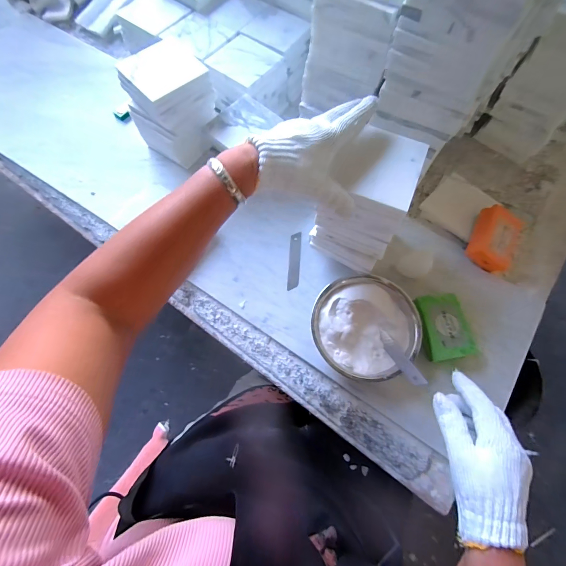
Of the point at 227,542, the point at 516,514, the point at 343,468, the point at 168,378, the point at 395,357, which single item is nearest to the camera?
the point at 227,542

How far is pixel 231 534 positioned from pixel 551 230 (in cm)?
66.1

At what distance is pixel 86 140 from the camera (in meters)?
0.571

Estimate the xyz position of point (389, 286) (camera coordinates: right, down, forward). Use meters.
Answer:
(0.157, 0.005, 0.457)

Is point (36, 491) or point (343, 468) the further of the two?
point (343, 468)

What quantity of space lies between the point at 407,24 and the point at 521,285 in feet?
1.404

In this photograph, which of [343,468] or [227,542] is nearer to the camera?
[227,542]

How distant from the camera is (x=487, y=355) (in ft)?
1.576

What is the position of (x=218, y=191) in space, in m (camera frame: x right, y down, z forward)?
(-0.060, -0.086, 0.290)

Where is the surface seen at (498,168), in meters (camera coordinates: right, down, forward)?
(0.395, -0.210, 0.567)

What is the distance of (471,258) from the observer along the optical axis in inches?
19.95

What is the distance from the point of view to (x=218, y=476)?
0.354 meters

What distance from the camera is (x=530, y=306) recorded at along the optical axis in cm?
49.6

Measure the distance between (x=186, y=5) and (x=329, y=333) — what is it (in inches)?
24.86

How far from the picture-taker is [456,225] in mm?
531

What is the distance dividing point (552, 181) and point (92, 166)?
0.841 m

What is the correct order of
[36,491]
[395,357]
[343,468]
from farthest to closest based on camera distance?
[343,468], [395,357], [36,491]

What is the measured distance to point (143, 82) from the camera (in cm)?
44.2

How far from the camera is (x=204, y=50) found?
0.533 m

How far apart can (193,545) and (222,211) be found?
261 millimetres

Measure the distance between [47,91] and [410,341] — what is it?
804mm

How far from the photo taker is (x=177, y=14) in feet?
1.845

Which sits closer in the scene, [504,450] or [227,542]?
[227,542]
